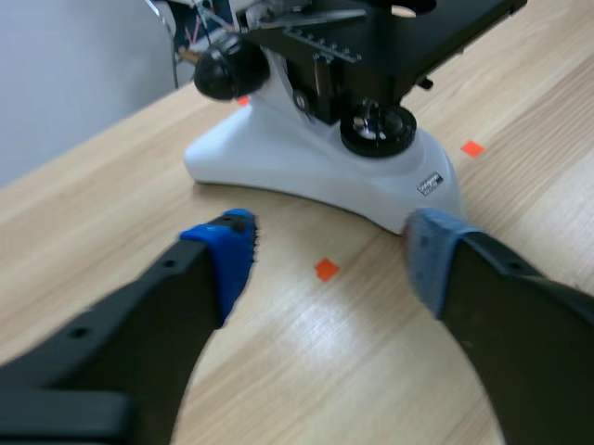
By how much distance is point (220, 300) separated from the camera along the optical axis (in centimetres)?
11.9

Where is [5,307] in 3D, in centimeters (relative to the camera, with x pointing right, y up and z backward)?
(-29.3, -7.8, -35.8)

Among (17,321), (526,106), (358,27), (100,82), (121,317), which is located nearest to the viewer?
(121,317)

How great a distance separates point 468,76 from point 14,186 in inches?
23.91

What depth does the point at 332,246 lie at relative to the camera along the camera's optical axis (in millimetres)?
347

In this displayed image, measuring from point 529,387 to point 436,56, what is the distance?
0.582 ft

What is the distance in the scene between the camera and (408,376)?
27.1 cm

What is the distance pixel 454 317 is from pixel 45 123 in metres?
1.42

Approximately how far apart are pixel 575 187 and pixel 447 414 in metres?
0.25

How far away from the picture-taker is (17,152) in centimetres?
114.9

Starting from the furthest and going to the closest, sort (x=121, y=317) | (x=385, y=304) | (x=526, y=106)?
(x=526, y=106) → (x=385, y=304) → (x=121, y=317)

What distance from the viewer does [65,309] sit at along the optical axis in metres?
0.35

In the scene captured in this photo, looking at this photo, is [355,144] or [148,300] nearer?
[148,300]

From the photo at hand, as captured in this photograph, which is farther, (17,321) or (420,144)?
(17,321)

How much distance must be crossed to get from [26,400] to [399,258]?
12.02 inches

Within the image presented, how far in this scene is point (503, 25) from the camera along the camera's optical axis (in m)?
0.53

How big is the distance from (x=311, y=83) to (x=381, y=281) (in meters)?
0.18

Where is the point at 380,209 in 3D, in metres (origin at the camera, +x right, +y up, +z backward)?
(0.068, 0.017, -0.314)

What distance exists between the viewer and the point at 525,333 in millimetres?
84

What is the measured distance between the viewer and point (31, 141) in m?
1.16

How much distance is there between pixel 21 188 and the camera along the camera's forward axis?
18.26 inches

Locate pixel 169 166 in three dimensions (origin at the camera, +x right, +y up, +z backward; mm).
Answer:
(-161, 77, -448)

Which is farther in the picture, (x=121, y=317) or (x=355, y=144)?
(x=355, y=144)
